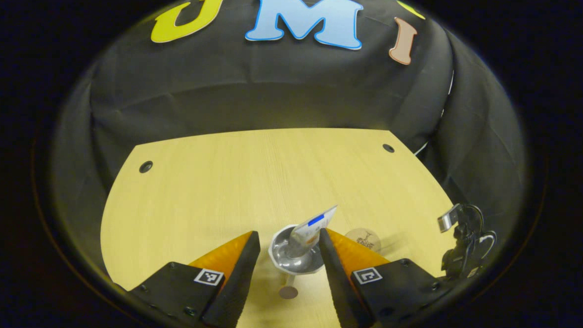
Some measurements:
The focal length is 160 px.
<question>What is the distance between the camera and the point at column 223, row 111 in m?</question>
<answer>0.500</answer>
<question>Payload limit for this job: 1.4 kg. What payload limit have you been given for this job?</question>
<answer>The payload limit for this job is 1.4 kg.</answer>
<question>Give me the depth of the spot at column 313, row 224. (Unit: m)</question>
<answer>0.137</answer>
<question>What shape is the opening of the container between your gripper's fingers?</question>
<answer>The container's opening is round.</answer>
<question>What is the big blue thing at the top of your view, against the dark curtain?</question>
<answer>A letter M</answer>
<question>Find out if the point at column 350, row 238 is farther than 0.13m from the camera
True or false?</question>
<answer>True.</answer>
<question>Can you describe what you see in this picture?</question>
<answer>Two black and orange gripper fingers reach over a light wooden table towards a round container with a white and blue item in it, with a dark curtain and large colourful letters behind.</answer>
